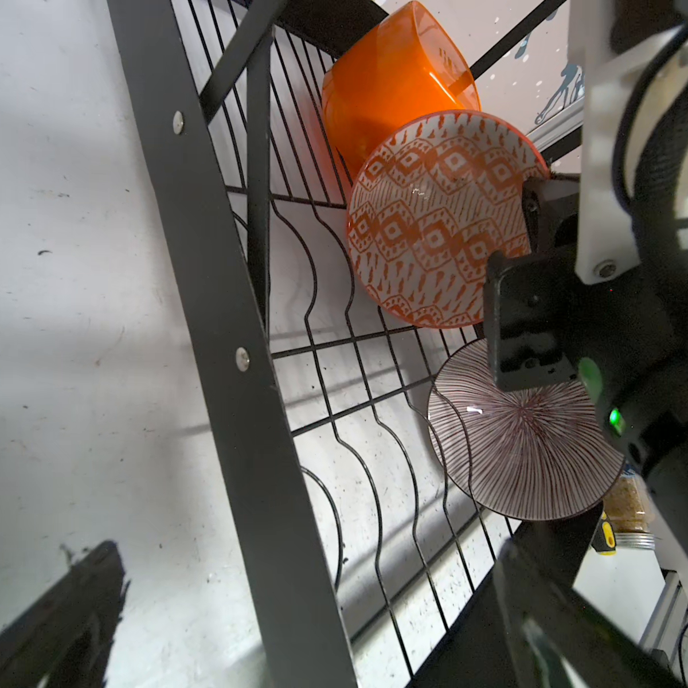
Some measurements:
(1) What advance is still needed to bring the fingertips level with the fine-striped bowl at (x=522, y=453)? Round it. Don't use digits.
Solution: fifteen centimetres
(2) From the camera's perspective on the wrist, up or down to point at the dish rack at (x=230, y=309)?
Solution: up
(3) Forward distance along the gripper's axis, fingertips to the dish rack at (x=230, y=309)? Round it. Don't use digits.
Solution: seven centimetres
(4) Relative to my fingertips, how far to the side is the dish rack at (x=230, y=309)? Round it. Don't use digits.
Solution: left by three centimetres
